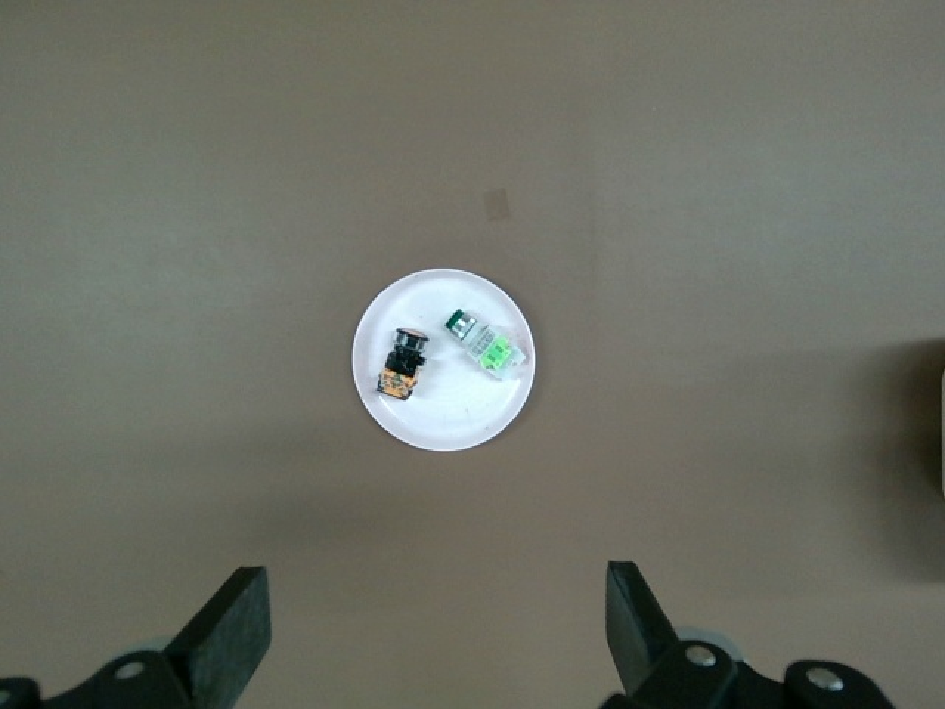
### From the tips of the fingers, how far forward along the approach axis is the switch at pixel (x=402, y=367) (cm)?
~40.9 centimetres.

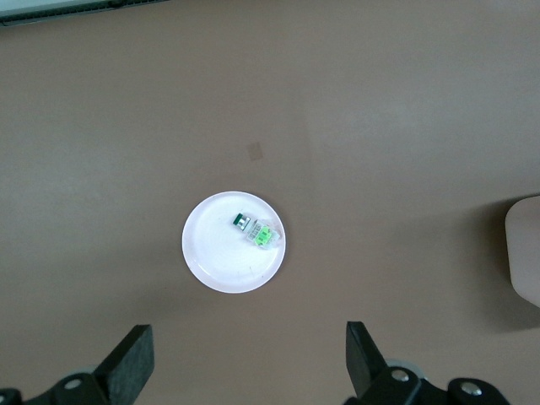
### From the tips of the fingers, how far forward along the approach axis is the component (cm)?
~40.9 centimetres.

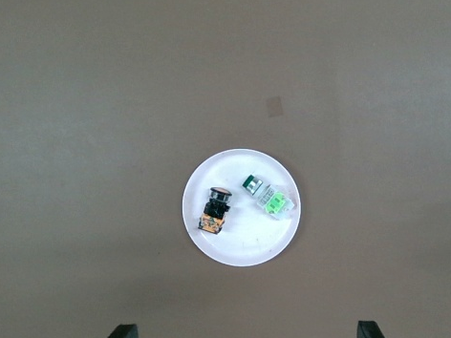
### From the tips of the fingers, how far forward along the approach axis is the switch at pixel (x=214, y=213) (cm)?
~40.4 centimetres.

